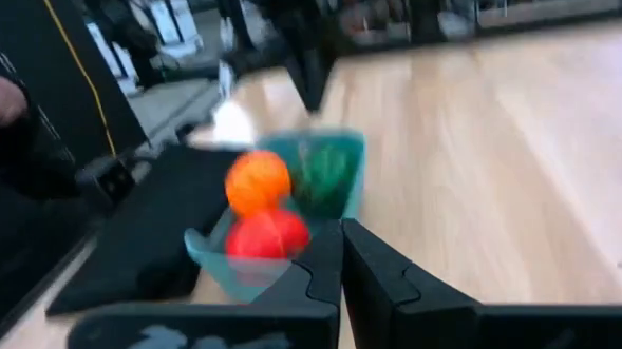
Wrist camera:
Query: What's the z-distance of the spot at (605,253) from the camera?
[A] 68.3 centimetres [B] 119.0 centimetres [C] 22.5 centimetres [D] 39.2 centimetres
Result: [C] 22.5 centimetres
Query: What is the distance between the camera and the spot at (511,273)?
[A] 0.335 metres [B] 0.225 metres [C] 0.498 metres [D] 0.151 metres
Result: [B] 0.225 metres
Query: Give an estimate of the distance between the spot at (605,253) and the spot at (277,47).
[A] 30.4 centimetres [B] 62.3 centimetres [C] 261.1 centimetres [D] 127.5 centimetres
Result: [A] 30.4 centimetres
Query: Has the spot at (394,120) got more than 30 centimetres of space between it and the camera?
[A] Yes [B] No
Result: [A] Yes
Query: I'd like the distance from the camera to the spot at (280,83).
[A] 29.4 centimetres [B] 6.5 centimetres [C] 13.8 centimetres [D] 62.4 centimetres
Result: [D] 62.4 centimetres
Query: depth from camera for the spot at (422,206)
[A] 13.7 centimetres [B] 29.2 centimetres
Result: [B] 29.2 centimetres
